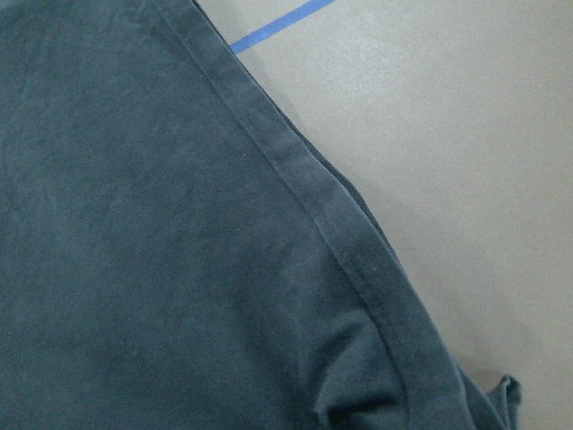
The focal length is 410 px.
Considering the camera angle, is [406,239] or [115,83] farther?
[115,83]

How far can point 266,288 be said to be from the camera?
0.224 m

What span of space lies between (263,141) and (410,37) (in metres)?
0.109

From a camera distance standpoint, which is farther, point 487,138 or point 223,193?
point 223,193

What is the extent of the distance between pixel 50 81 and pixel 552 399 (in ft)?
1.191

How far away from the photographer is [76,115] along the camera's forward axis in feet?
0.945

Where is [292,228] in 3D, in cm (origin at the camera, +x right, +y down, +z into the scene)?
(0.3, 0.8, 22.9)

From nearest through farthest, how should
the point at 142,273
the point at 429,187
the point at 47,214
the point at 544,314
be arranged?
the point at 544,314, the point at 429,187, the point at 142,273, the point at 47,214

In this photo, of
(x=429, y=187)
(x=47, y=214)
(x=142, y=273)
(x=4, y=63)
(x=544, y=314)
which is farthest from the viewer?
(x=4, y=63)

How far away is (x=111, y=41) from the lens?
302mm

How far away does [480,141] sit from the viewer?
0.221 meters

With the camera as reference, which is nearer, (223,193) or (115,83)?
(223,193)

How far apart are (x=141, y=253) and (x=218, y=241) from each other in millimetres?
49

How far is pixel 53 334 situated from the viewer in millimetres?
246

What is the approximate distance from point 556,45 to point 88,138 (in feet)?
0.955

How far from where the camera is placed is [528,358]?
7.37 inches

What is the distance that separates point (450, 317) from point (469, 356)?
0.75 inches

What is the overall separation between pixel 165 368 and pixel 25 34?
281 mm

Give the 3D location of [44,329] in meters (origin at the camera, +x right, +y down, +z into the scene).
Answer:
(-0.146, 0.069, 0.248)

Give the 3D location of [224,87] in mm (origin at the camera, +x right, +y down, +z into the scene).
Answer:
(-41, -82, 269)

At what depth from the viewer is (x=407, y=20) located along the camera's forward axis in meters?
0.254

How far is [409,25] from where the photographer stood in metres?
0.252

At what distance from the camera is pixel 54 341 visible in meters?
0.244
